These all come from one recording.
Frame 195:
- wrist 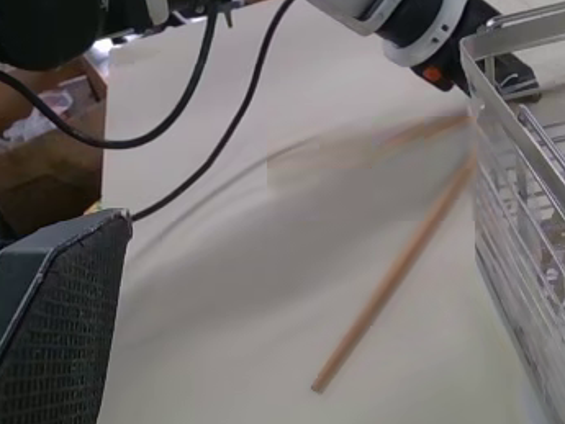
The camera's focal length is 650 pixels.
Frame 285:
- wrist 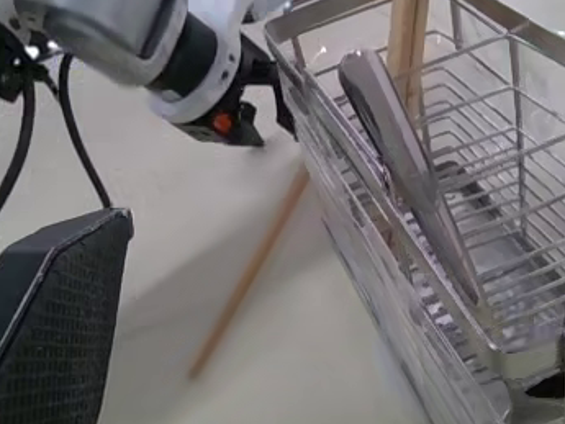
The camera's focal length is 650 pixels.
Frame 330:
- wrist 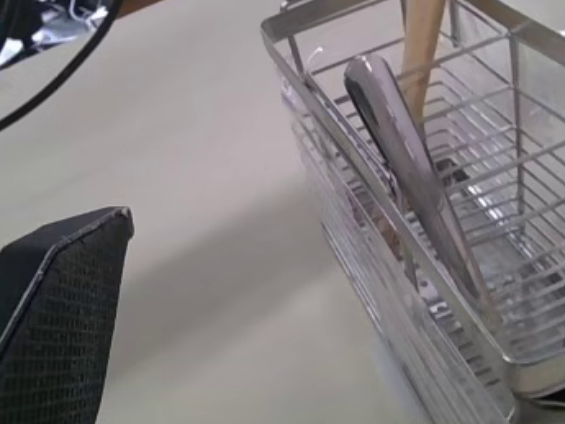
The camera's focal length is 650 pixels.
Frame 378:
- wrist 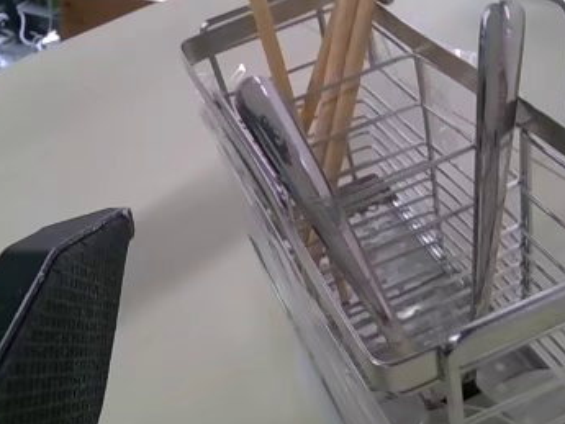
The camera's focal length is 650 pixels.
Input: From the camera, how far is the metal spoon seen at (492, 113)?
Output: 0.180 metres
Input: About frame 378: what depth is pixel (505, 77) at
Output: 0.173 metres
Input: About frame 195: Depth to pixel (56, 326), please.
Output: 0.072 metres
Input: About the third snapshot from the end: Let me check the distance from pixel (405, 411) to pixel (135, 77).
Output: 0.216 metres
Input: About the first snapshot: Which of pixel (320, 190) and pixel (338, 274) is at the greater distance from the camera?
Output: pixel (320, 190)
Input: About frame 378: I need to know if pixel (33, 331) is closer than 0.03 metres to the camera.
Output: no
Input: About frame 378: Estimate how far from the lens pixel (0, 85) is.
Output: 0.686 metres
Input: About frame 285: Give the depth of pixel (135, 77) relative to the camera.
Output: 0.342 metres
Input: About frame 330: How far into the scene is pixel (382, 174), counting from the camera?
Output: 0.188 metres
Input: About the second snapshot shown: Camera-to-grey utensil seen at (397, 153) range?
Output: 0.180 metres
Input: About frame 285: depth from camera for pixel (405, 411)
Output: 0.299 metres
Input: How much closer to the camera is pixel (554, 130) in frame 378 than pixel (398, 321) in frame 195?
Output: 0.186 metres
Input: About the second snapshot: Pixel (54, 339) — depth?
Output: 0.071 metres
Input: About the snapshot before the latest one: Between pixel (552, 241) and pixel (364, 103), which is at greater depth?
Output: pixel (552, 241)
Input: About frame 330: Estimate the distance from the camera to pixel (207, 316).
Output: 0.372 metres
